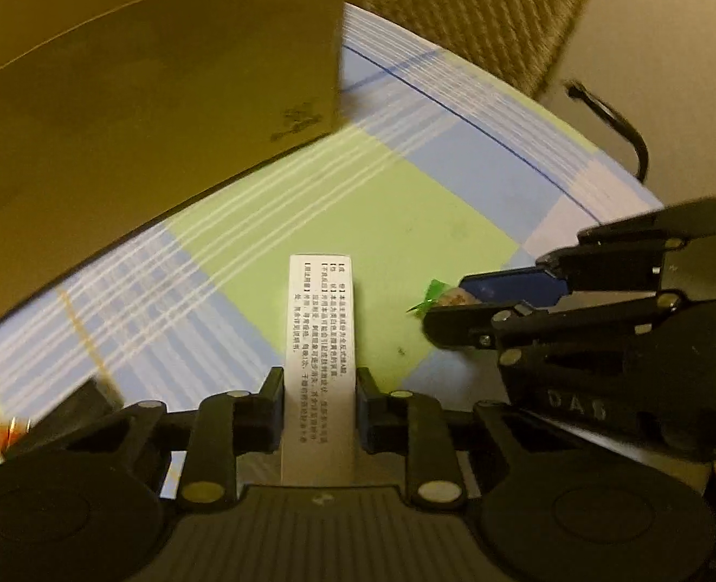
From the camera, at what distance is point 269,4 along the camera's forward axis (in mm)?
145

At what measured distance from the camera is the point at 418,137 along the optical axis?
0.884ft

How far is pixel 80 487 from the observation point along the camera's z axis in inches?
2.00

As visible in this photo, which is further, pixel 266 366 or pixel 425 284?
pixel 425 284

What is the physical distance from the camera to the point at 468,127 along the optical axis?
0.929ft

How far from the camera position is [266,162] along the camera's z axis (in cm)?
24.3

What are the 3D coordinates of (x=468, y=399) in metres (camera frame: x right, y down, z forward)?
(0.054, 0.052, 0.187)

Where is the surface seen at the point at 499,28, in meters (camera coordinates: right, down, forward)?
(0.276, -0.481, 0.603)

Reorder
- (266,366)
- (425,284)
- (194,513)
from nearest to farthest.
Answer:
(194,513) → (266,366) → (425,284)

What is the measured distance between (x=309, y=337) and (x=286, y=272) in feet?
0.236

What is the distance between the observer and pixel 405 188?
24.5 cm

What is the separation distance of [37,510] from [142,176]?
175 mm

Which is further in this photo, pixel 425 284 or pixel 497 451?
pixel 425 284

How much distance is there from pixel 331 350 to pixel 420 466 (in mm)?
76

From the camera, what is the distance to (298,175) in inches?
9.45

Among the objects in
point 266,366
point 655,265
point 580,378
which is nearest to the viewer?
point 580,378

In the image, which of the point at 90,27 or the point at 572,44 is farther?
the point at 572,44

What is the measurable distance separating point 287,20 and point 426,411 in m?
0.178

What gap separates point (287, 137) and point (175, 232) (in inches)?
3.48

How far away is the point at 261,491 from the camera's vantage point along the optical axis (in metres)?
0.061

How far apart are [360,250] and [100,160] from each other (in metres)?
0.142

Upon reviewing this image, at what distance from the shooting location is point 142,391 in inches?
6.66

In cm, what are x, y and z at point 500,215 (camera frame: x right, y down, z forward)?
(9.2, -4.7, 24.5)
